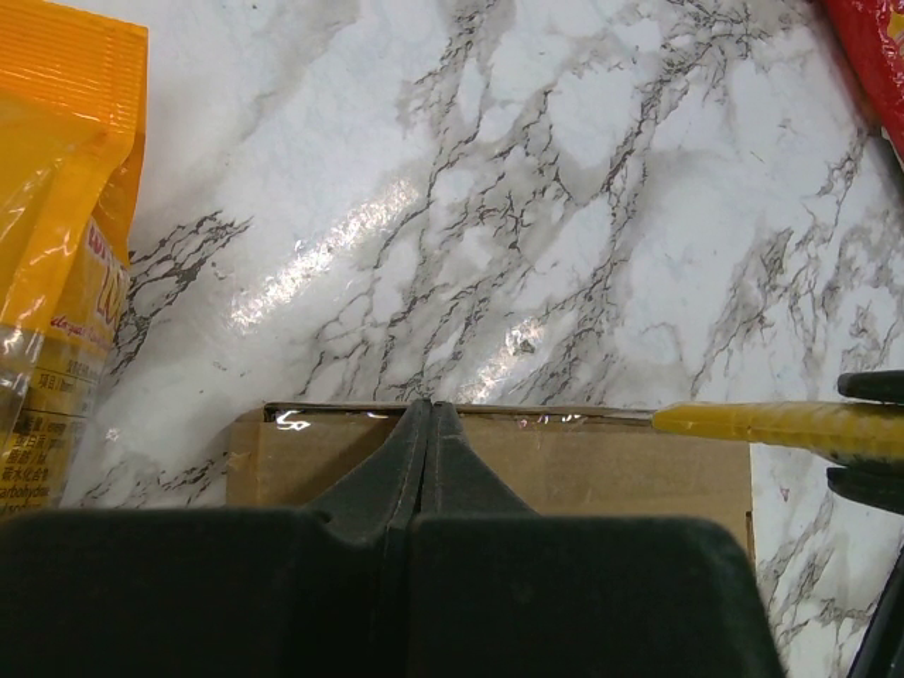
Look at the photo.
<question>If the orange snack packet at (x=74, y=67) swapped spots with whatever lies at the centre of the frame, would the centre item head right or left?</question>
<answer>left</answer>
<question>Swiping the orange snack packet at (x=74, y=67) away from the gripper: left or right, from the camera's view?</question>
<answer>left</answer>
